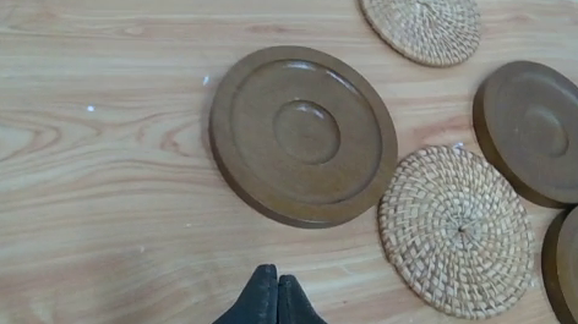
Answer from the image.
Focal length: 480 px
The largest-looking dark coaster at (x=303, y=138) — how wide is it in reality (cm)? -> ~10.8 centimeters
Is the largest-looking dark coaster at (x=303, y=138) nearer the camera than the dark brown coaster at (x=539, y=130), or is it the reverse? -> The largest-looking dark coaster
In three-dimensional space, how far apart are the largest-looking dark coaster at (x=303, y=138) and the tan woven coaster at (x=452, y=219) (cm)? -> ~10.3 centimeters
